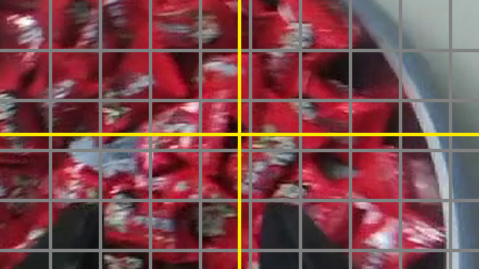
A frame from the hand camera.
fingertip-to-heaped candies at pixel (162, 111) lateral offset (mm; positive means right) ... -7
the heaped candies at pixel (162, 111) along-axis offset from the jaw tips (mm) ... 132
